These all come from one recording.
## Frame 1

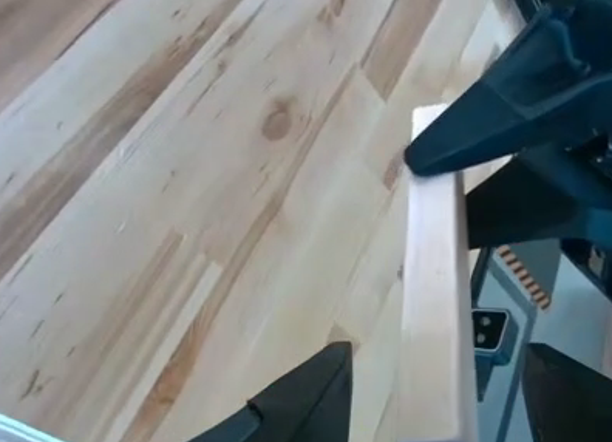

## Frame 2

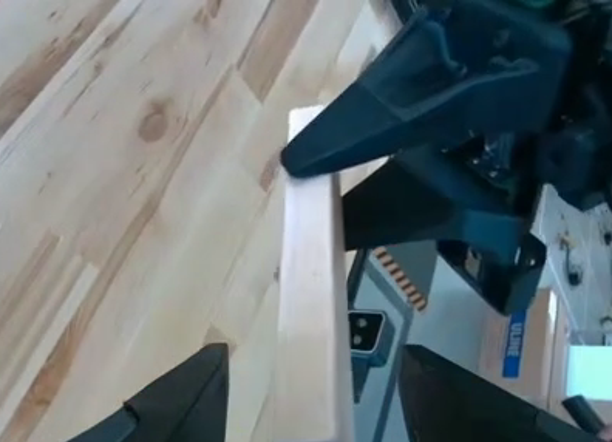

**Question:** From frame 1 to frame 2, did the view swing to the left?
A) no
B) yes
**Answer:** A

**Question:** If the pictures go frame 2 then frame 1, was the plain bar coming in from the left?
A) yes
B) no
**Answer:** A

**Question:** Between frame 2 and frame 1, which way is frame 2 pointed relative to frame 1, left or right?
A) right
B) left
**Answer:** A

